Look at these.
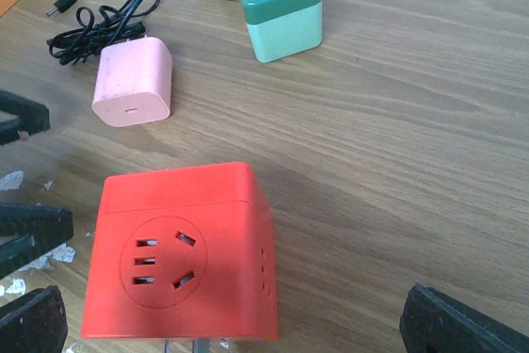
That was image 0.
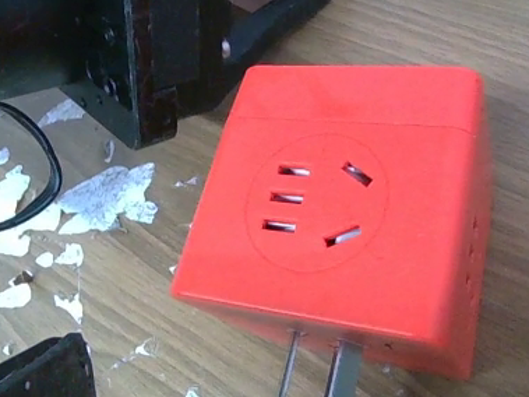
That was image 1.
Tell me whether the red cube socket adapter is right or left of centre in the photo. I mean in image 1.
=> Right.
